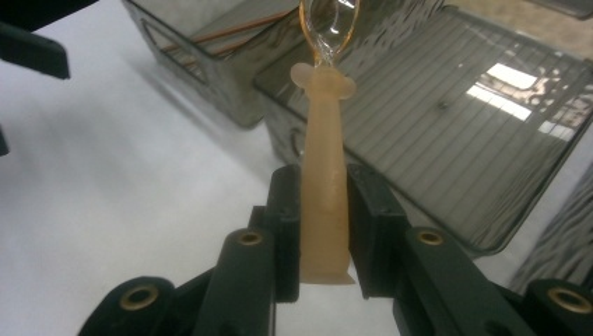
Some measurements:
Input: Along the viewing direction, how far away is pixel (418, 53)? Report lengths in cm.
Output: About 28.9 centimeters
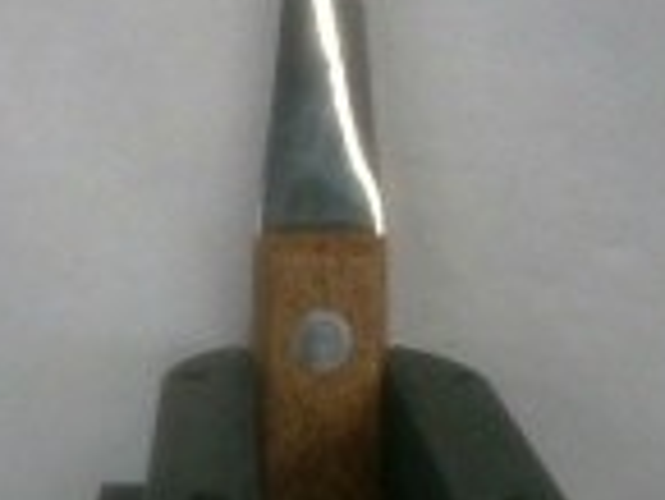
Input: Along the viewing direction, how far away is the fork at (323, 364)? Report lengths in cm.
Output: About 8.7 centimeters
